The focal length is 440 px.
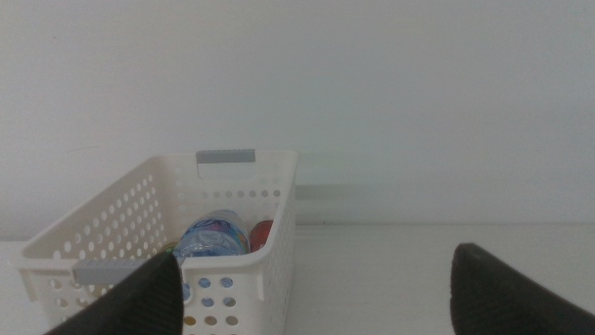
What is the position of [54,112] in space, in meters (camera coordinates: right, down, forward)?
(-0.345, -0.079, 0.641)

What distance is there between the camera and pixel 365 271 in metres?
0.54

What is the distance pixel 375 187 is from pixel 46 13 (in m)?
0.50

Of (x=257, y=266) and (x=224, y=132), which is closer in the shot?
(x=257, y=266)

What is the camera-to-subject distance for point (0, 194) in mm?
702

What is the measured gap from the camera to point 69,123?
0.65 metres

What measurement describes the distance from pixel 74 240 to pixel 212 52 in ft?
1.01

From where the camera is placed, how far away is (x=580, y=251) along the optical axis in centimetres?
54.0

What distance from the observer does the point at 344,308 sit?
0.47 m

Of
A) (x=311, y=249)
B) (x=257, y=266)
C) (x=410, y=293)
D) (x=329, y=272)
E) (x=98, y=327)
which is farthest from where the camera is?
(x=311, y=249)

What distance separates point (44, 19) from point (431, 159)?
551mm

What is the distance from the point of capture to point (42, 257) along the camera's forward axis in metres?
0.34

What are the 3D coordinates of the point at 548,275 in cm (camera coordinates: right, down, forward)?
(28.5, 12.3, 49.8)

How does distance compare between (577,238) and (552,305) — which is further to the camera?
(577,238)

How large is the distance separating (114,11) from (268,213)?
0.33 m

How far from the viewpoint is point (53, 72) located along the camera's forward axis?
2.035 ft

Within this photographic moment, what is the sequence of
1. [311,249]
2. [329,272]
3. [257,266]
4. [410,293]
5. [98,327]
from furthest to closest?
[311,249] > [329,272] > [410,293] > [257,266] > [98,327]

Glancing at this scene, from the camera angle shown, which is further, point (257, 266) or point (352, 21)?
point (352, 21)

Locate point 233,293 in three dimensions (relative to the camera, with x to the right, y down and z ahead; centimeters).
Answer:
(-4.2, 8.3, 29.2)

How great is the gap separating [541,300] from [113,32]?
0.62 metres

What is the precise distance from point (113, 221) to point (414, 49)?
0.41 m

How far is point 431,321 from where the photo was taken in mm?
439

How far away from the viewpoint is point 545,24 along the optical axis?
533 mm
